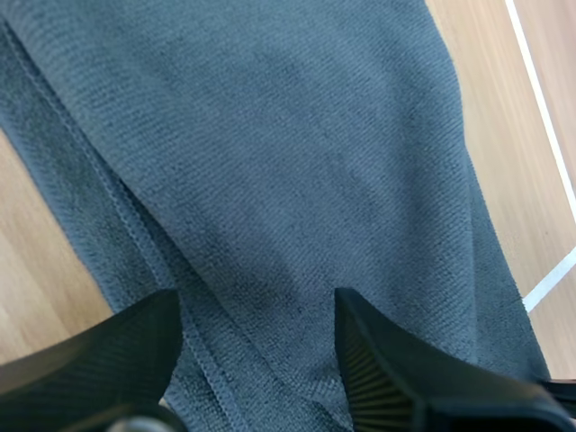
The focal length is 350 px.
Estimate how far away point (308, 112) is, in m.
0.155
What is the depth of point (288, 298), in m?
0.141
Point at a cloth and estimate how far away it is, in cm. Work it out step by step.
Position in the image: (271, 162)
Endpoints: (74, 249), (462, 130)
Apparent size = sqrt((462 - 74)^2 + (249 - 130)^2) = 406 px
Actual size ≈ 17.5 cm
Depth = focal length * actual size / apparent size = 350 * 17.5 / 406 = 15.1 cm
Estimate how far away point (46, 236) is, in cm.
11.7
